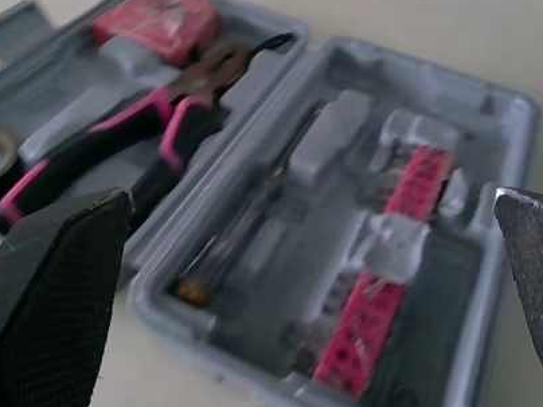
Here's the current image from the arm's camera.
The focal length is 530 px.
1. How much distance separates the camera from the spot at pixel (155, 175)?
8.7 inches
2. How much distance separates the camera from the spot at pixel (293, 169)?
9.3 inches
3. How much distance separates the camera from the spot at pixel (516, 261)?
3.8 inches
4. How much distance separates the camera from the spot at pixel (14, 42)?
10.3 inches
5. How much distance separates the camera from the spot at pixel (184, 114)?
9.5 inches
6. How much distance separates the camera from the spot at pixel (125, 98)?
10.1 inches
